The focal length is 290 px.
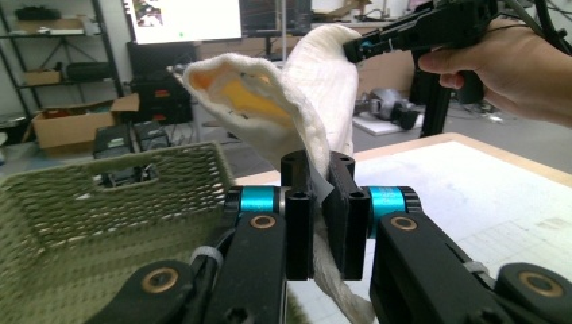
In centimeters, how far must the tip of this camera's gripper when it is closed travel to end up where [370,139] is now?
230.8

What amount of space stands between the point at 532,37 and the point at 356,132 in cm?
226.5

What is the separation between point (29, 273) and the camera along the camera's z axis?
1.159 ft

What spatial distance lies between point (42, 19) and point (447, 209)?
315.2 centimetres

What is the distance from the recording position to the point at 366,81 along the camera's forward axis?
3.090 m

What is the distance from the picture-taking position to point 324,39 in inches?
12.48

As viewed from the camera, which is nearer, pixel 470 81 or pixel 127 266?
pixel 470 81

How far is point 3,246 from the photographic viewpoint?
12.48 inches

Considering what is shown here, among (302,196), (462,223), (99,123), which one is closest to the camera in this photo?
(302,196)

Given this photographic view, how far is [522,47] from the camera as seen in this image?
9.54 inches

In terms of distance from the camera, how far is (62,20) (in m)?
2.388

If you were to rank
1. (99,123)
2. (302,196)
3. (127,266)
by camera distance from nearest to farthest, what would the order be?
(302,196) → (127,266) → (99,123)

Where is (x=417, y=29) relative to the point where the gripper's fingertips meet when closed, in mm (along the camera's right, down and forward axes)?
(112, -131, 156)

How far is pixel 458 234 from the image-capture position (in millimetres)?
423

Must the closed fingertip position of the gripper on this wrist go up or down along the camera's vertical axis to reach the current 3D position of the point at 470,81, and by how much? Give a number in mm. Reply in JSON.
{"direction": "up", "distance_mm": 90}

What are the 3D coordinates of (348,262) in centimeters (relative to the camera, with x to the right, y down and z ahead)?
(1.8, 2.9, 8.3)

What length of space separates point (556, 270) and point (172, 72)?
1.779m

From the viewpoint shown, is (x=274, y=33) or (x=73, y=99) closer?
(x=274, y=33)

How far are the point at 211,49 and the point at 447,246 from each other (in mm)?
2355

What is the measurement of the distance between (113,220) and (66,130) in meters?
2.253

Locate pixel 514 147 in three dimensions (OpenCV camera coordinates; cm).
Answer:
(174.1, -10.9, 221.4)

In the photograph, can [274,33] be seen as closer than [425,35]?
No

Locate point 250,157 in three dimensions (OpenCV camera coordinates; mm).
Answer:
(-265, -36, 2162)

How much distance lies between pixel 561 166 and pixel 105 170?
2.581m

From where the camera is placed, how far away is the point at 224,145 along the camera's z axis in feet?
7.772

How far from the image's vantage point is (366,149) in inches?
85.28

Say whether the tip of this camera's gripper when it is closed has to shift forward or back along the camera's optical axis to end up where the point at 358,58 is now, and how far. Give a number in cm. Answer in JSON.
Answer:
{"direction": "forward", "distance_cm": 20.6}
